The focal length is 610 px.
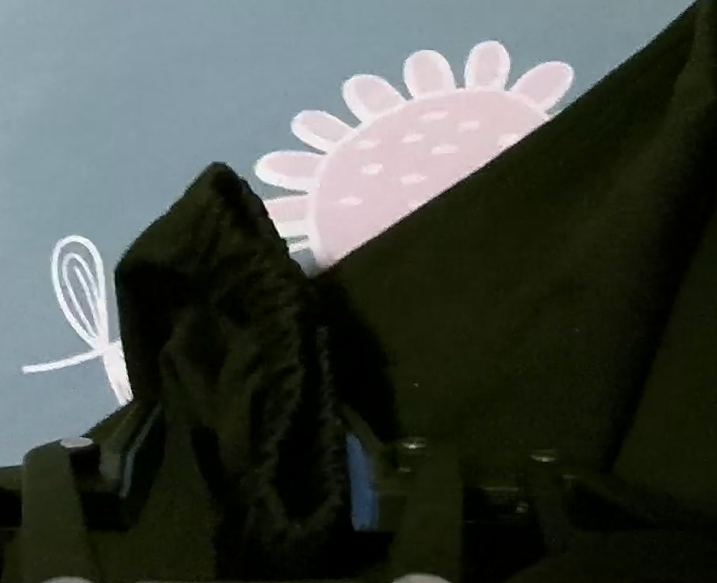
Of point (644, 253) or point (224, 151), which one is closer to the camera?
point (644, 253)

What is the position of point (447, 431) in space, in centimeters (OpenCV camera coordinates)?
(2.8, 4.2, 17.9)

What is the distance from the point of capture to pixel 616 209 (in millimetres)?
174

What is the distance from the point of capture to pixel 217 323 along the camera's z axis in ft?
0.55

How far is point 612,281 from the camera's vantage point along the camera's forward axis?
170 millimetres

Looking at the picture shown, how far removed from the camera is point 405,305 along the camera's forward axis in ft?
0.65

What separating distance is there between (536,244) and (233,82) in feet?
0.51

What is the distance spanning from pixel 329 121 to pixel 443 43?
0.06 metres

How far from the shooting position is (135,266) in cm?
16.5

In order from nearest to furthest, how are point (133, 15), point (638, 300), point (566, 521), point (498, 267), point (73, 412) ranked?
1. point (566, 521)
2. point (638, 300)
3. point (498, 267)
4. point (73, 412)
5. point (133, 15)

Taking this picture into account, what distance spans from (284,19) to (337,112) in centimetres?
6.6

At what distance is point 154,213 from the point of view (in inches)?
9.70

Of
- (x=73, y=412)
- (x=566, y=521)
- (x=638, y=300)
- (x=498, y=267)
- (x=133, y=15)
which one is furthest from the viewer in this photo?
(x=133, y=15)

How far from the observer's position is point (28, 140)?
0.962ft

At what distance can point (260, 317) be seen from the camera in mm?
162

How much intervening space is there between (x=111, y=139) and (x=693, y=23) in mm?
269

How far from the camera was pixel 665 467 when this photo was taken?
0.504 feet

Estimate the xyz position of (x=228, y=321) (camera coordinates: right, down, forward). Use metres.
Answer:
(-0.036, 0.008, 0.165)

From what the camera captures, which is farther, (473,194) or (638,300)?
(473,194)

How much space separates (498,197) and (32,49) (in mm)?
311

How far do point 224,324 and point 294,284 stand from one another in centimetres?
2.3

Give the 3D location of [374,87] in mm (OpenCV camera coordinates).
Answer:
(8, -83, 236)

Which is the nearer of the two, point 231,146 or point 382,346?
point 382,346
